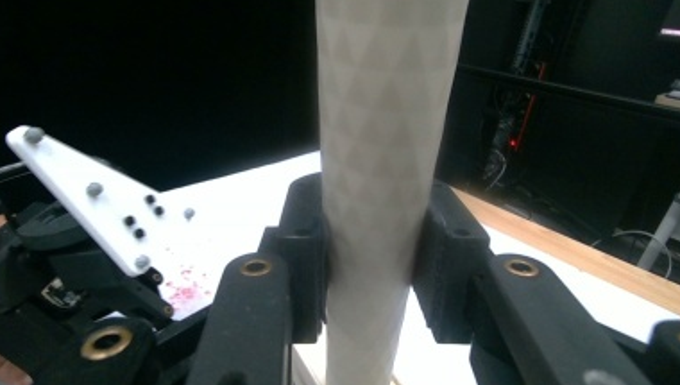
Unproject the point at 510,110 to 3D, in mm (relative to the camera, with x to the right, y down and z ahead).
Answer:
(825, -398, 1889)

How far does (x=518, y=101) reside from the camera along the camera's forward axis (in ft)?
6.127

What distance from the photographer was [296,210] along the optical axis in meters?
0.087

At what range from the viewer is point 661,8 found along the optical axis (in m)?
1.405

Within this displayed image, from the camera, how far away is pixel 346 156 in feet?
0.239

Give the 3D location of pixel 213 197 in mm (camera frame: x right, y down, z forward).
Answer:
(-154, 7, 472)

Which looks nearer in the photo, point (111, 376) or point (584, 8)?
point (111, 376)

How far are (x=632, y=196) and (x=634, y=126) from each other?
0.865 feet

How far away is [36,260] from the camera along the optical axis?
0.566 ft

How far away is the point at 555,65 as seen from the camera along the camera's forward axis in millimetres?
1784

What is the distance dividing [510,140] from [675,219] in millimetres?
758

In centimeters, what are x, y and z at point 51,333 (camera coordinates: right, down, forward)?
(-12.9, 6.3, 17.0)

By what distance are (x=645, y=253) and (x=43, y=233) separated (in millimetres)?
1759

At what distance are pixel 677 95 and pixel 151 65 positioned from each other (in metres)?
1.295

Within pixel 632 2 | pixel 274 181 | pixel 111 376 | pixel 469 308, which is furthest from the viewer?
pixel 632 2

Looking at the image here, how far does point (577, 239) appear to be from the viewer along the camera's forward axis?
169.4cm

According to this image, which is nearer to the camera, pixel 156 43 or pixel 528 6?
pixel 156 43

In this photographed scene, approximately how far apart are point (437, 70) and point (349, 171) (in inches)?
0.92

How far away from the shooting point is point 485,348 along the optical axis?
0.073m

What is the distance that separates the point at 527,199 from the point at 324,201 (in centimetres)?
208.0

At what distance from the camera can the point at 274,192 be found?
49.8cm

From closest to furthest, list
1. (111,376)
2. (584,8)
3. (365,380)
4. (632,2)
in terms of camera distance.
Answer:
(111,376), (365,380), (632,2), (584,8)

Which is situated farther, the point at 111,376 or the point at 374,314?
the point at 374,314
